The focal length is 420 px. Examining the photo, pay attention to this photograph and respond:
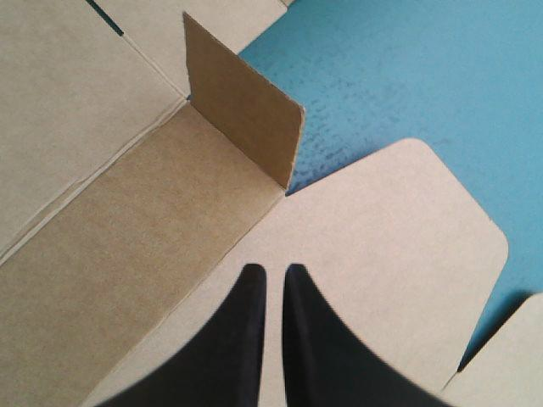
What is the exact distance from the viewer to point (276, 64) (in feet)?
1.019

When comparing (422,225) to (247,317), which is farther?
(422,225)

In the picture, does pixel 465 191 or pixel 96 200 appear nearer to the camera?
pixel 96 200

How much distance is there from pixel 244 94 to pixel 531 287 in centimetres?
27.3

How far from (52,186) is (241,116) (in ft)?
0.434

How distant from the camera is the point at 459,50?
0.344m

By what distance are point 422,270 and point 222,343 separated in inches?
10.54

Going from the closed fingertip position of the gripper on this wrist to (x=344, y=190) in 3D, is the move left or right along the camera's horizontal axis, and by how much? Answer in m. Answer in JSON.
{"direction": "right", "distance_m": 0.054}

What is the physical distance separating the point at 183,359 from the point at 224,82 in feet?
0.605

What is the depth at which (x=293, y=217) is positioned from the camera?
30.0 cm

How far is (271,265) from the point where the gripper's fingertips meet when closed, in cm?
17.3

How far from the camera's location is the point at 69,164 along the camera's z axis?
0.277m

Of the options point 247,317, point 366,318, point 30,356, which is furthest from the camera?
point 366,318

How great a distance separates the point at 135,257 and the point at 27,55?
151 mm

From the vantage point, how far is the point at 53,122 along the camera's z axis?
27.8 centimetres

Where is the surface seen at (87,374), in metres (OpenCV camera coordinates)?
(-0.114, 0.119, 0.264)

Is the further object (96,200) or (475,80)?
(475,80)

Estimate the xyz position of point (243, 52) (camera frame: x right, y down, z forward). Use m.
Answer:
(-0.020, -0.096, 0.306)

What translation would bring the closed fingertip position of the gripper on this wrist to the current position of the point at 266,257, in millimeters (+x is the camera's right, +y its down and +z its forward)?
(-4, 19, 171)

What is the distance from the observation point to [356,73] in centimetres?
32.3

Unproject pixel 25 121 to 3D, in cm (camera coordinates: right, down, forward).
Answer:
(-15.9, -4.0, 27.5)

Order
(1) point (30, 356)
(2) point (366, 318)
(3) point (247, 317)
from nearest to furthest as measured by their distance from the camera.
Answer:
(3) point (247, 317) < (1) point (30, 356) < (2) point (366, 318)

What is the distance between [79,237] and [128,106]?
0.093 metres

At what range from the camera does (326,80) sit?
317mm

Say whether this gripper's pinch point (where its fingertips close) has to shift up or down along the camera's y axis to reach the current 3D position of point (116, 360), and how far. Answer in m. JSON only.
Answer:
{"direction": "down", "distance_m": 0.080}

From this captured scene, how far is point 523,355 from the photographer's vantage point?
12.64 inches

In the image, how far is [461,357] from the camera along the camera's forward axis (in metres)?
0.312
